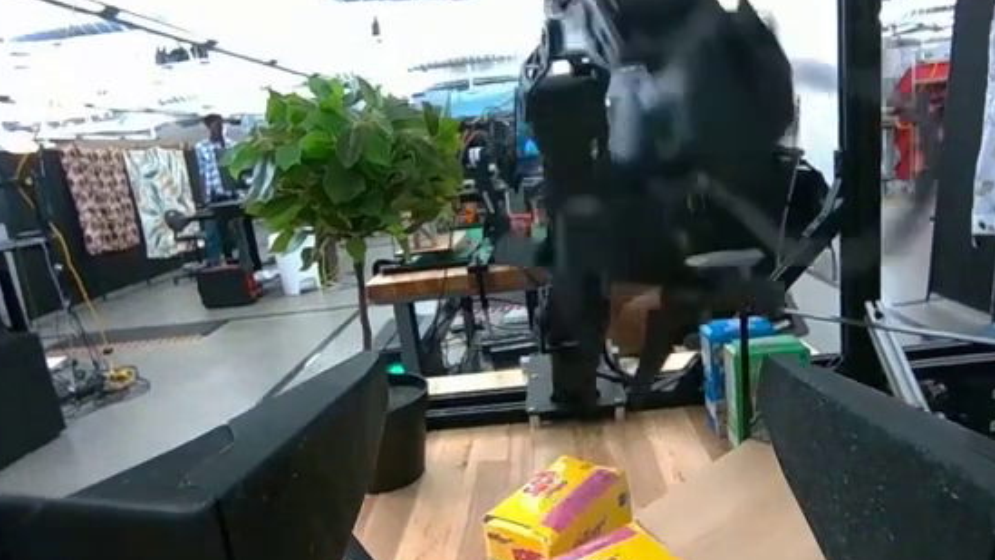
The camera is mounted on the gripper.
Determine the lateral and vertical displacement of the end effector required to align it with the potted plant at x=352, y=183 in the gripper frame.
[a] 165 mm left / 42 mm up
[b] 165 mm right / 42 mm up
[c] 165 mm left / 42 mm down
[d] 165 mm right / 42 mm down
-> c
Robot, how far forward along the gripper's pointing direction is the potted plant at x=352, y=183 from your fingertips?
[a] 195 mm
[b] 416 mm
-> b
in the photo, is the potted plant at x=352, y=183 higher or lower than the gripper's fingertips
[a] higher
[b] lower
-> a
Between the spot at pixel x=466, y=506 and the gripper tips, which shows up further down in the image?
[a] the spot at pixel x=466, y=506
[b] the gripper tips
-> a
